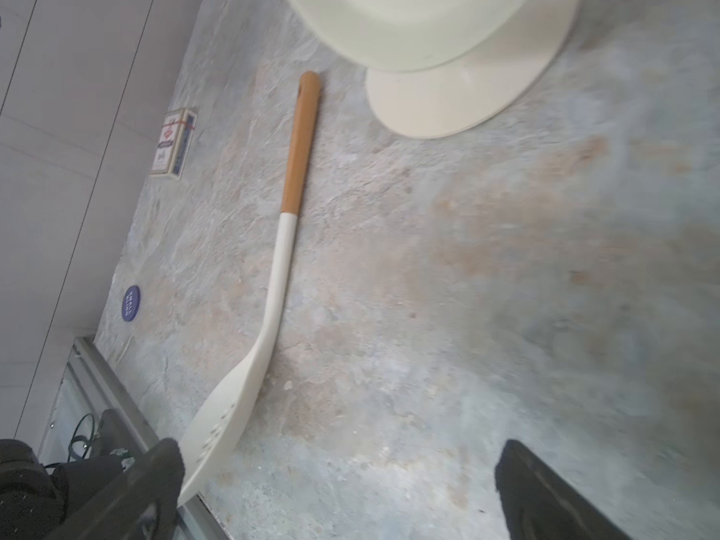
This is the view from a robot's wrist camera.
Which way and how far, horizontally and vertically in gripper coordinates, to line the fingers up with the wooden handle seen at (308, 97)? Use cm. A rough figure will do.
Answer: left 3; up 8
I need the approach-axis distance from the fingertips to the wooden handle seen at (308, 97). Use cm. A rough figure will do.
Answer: 26
